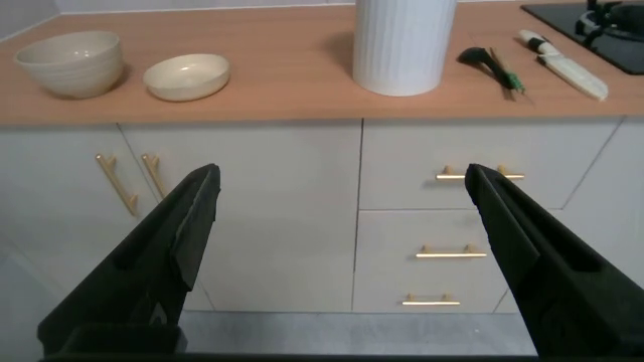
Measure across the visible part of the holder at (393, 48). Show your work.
Real size ≈ 14.1 cm
Endpoints: (353, 48), (447, 48)
Size in pixels = 447 - 353 = 94 px
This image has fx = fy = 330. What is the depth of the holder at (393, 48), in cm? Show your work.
Depth = focal length * real size / size in pixels = 330 * 14.1 / 94 = 49.5 cm
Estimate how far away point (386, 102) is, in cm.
50.6
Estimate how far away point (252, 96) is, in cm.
52.7
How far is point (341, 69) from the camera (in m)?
0.569
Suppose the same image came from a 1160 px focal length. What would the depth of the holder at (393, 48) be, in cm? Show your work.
Depth = focal length * real size / size in pixels = 1160 * 14.1 / 94 = 174.0 cm
